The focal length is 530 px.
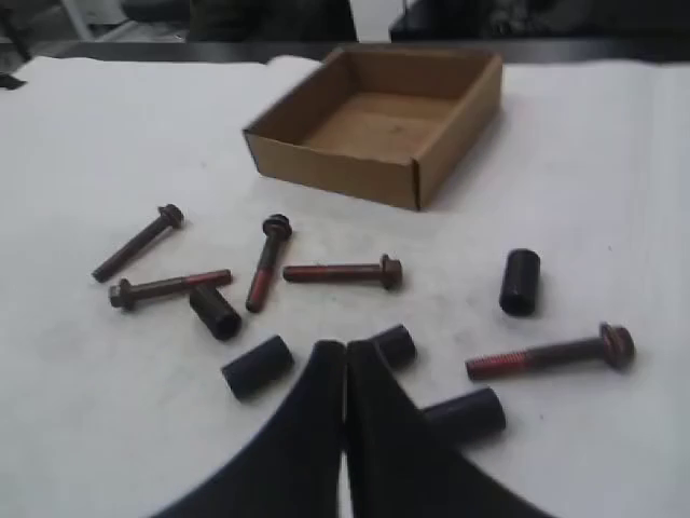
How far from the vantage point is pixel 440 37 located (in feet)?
5.126

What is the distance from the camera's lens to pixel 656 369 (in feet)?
0.797

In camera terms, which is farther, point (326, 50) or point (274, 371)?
point (326, 50)

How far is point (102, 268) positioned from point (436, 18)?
57.33 inches

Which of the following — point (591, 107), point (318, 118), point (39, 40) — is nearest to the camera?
point (591, 107)

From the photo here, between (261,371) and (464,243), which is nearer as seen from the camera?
(261,371)

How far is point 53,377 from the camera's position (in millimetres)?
306

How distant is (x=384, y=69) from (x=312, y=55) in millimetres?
162

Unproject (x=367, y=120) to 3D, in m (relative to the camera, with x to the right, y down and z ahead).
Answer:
(0.017, -0.101, 0.465)

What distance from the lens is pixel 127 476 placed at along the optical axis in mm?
249

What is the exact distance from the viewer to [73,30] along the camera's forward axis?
10.836ft

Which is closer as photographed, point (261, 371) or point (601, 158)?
point (261, 371)

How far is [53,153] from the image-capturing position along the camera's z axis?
1.750ft

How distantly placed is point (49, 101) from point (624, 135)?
0.631m

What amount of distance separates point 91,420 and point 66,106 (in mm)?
472

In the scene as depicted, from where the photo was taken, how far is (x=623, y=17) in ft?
6.314

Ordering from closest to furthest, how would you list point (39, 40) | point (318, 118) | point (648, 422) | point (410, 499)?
point (410, 499) → point (648, 422) → point (318, 118) → point (39, 40)

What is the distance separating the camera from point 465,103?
0.374m

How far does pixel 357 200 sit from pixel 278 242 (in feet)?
0.222

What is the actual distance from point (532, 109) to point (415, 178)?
15.1 centimetres

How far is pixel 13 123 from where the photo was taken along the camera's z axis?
2.032ft

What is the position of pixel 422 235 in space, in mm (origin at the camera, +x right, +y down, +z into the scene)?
(48, 0, 341)

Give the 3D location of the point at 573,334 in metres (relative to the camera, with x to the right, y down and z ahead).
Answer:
(0.113, 0.049, 0.265)
